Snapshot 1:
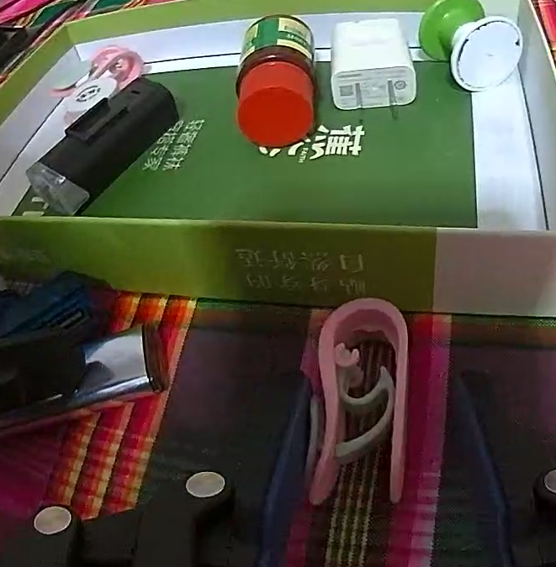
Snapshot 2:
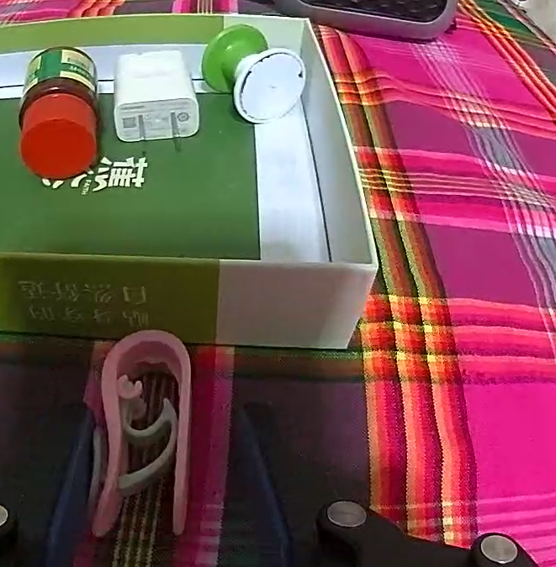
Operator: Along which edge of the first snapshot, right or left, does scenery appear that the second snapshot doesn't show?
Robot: left
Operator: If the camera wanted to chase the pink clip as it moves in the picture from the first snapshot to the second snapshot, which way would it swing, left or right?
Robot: left
